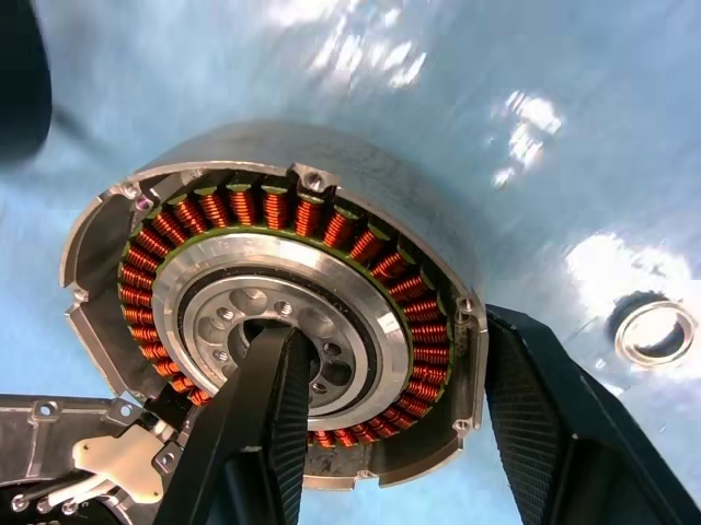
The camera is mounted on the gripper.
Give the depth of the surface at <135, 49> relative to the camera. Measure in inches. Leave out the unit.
4.3

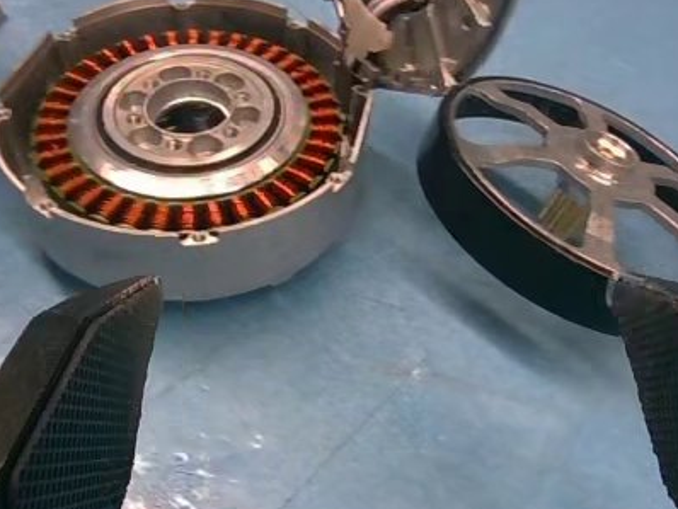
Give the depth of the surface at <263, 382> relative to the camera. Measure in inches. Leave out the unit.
6.3

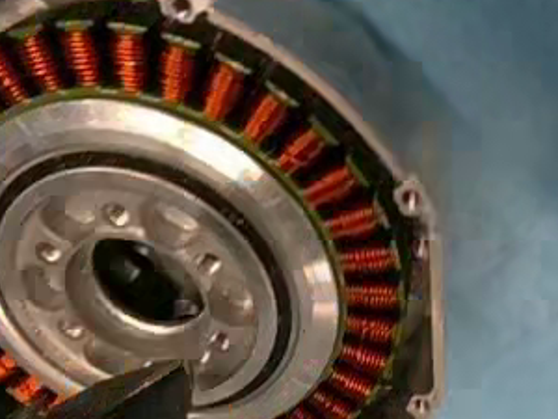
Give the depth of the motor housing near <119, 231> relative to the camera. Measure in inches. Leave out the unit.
4.5

